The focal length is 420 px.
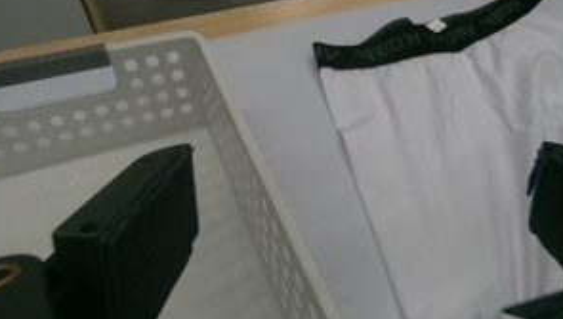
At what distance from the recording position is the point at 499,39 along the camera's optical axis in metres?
0.439

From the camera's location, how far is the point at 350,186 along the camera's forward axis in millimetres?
308

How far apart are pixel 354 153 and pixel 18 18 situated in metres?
1.347

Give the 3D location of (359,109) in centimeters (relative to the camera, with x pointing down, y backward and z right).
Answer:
(-4.5, -36.6, 7.1)

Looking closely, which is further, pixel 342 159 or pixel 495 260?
pixel 342 159

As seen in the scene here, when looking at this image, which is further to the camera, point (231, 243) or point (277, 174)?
point (277, 174)

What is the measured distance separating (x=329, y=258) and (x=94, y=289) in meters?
0.216

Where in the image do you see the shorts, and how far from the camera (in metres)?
(447, 119), 0.352 metres

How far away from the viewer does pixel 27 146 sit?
0.314 m

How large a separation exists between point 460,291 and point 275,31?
329mm

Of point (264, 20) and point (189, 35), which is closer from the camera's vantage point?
point (189, 35)

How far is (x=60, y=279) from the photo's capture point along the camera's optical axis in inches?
2.64

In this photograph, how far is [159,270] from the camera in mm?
81

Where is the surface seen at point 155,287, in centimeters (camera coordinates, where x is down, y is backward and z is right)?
(2.4, -8.0, -2.3)

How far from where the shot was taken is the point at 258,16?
0.523 meters

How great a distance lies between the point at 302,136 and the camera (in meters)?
0.346

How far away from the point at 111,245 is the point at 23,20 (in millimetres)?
1508

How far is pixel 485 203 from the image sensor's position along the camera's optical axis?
0.291m
